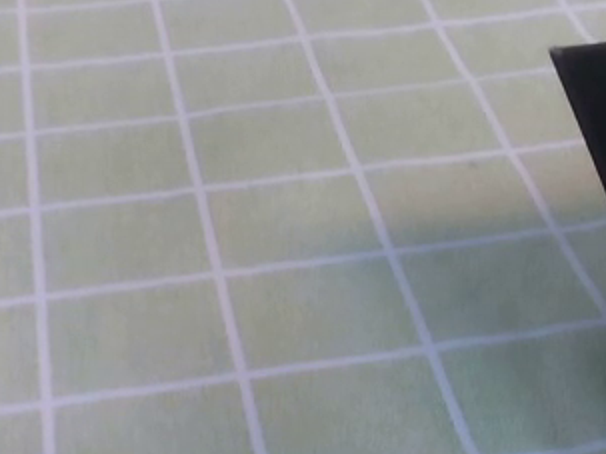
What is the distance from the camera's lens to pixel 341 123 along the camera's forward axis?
0.398 m

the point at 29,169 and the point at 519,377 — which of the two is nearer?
the point at 519,377

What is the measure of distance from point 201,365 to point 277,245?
0.052m

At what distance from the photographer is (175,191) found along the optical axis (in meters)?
0.369

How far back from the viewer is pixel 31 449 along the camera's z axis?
0.945 feet

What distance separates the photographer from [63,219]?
1.175 feet

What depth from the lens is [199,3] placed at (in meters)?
0.460

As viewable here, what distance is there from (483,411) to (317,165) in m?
0.111

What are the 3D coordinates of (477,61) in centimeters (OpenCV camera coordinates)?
(6.1, -5.8, 42.7)

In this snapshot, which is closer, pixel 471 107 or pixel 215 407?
pixel 215 407

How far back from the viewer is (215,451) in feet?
0.943

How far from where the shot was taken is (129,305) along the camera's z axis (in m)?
0.328

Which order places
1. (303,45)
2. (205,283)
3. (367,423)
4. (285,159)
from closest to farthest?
(367,423)
(205,283)
(285,159)
(303,45)

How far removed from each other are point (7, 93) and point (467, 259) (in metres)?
0.171

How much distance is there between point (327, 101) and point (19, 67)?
4.30 inches

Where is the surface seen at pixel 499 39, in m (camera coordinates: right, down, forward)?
(0.070, -0.067, 0.438)

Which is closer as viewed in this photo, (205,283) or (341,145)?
(205,283)

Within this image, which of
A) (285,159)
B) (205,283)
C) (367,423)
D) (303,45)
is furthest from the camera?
(303,45)

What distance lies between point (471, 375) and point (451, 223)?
0.063m

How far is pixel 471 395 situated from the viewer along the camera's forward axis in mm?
302

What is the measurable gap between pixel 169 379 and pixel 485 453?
8.2 cm

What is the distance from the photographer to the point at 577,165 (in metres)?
0.379

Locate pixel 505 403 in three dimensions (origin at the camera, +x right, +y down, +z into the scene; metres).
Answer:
(0.050, 0.044, 0.300)
